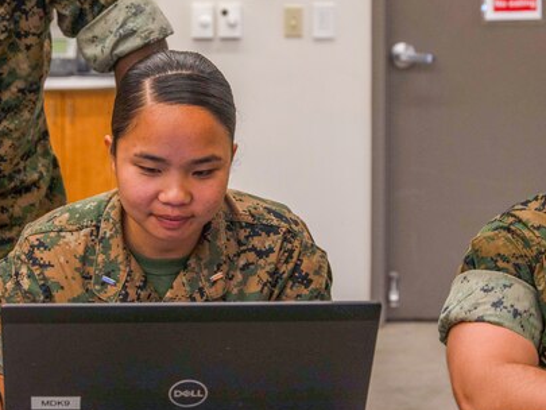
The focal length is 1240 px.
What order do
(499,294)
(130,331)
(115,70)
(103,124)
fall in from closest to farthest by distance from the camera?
(130,331)
(499,294)
(115,70)
(103,124)

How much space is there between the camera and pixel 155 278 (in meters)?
1.72

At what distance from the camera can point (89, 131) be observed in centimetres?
414

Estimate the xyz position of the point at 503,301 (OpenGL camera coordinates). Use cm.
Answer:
(31, -13, -168)

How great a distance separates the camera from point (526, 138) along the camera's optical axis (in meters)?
4.37

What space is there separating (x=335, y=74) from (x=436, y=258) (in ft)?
2.56

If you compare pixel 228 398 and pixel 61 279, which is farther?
pixel 61 279

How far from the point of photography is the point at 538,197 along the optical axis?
1821 millimetres

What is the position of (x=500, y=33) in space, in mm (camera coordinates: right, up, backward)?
(781, 591, -4292)

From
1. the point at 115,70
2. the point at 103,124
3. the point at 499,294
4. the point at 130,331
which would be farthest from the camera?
the point at 103,124

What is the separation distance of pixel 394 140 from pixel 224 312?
3240 mm

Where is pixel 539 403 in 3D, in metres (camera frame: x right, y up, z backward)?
(0.32, -0.24, -1.51)

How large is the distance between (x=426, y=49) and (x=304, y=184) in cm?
64

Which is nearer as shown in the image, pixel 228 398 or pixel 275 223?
pixel 228 398

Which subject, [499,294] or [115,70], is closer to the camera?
[499,294]

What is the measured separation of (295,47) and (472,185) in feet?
2.66

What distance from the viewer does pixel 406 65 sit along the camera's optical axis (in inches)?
169

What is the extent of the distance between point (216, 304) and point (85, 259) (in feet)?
1.97

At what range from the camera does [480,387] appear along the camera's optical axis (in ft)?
5.24

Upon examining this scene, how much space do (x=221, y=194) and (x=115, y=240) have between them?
167 mm

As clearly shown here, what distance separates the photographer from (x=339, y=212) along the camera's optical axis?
4.24m

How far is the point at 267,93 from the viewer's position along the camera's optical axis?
13.6 feet

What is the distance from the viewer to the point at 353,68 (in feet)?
13.6
